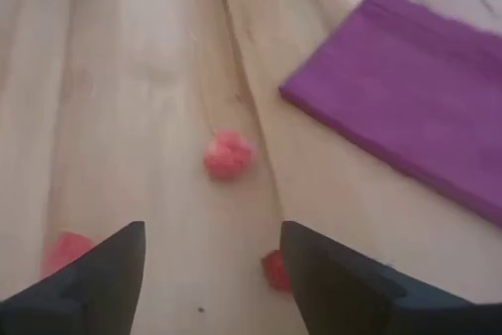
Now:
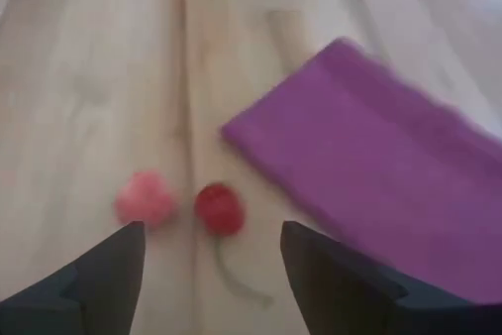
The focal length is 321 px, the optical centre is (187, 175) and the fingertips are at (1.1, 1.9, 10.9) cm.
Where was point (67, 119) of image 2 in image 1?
[145, 100]
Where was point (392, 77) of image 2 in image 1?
[434, 15]
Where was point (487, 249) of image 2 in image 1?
out of view
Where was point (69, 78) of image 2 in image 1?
[137, 66]
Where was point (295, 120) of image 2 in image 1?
[345, 71]
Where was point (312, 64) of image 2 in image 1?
[353, 19]
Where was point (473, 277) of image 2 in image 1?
out of view
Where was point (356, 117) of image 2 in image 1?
[403, 59]
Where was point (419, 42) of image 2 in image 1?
out of view
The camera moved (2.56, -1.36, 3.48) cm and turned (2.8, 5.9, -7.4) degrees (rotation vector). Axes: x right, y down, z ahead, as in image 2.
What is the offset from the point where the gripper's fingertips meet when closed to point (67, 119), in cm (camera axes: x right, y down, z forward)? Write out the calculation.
In image 1: (145, 100)
Lens distortion: small
Corrected for the turn = (145, 100) rotated by (-2.8, -5.9, 7.4) degrees = (121, 108)
Shift in x = 121 − 67 = 54 px
Pixels from centre = 121 − 187 = -66 px
Depth = (focal length × move right − pixels from centre × move ahead) / shift = (321 × 2.56 − (-66) × 3.48) / 54 = (821.76 − (-229.68)) / 54 = 1051.44 / 54 = 19.5 cm
Right of the camera = (x − centre x) × depth / focal length = (67 − 187) × 19.5 / 321 = -7.3 cm
Down from the camera = (y − centre y) × depth / focal length = (119 − 175) × 19.5 / 321 = -3.4 cm
Offset = (right, down, depth) − fingertips = (-7.3, -3.4, 19.5) − (1.1, 1.9, 10.9) = (-8.4, -5.3, 8.6) cm
Would closing now pinch that exact spot? no
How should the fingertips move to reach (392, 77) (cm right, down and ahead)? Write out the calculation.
In image 1: (434, 15)
Lens distortion: small
Corrected for the turn = (434, 15) rotated by (-2.8, -5.9, 7.4) degrees = (396, 72)
Shift in y = 72 − 77 = -5 px, too small to triangulate
Depth by eye ≈ 20.6 cm
Right of the camera ≈ 13.3 cm
Down from the camera ≈ -6.4 cm
Offset = (right, down, depth) − fingertips = (13.3, -6.4, 20.6) − (1.1, 1.9, 10.9) = (12.2, -8.3, 9.7) cm
Would closing now pinch that exact spot? no
